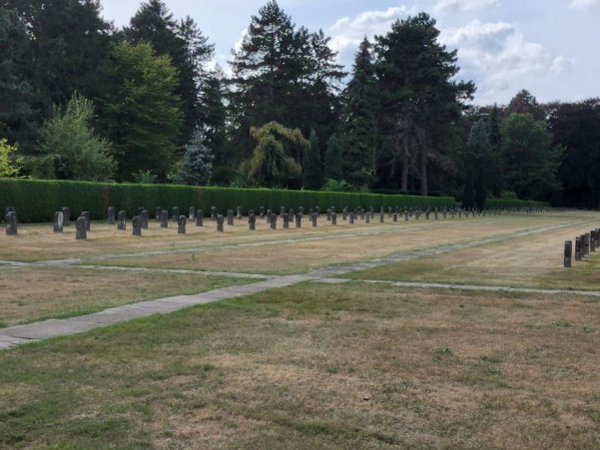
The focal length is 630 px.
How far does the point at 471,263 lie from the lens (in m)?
15.7

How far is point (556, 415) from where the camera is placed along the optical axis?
14.7ft

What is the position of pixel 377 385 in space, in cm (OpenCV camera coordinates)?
(63, 130, 509)

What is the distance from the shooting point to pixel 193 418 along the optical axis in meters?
4.26

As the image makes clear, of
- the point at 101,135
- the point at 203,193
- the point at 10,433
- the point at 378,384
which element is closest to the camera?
the point at 10,433

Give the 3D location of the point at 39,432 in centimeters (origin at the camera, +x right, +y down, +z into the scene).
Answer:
(-164, 130, 398)

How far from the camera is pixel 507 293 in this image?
10.6 m

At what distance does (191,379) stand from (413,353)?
2.26 meters

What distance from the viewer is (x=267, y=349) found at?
622 cm

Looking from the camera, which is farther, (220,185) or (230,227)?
(220,185)

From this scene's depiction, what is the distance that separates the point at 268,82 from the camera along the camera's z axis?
244ft

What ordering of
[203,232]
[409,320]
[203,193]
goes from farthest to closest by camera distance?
[203,193] → [203,232] → [409,320]

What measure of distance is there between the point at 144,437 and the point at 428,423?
187 cm

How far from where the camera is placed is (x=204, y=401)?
4.59 metres

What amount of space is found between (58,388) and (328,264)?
10217 millimetres

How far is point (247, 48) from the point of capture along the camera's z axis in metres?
75.9

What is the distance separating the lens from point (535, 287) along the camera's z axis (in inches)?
449

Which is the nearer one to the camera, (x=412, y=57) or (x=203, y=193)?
(x=203, y=193)

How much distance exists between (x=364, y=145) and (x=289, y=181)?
35.2ft

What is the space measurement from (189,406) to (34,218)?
2516 cm

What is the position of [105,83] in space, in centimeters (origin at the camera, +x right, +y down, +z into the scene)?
(-1803, -1314, 5860)

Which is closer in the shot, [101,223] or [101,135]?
[101,223]

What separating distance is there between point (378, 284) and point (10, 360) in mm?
7107
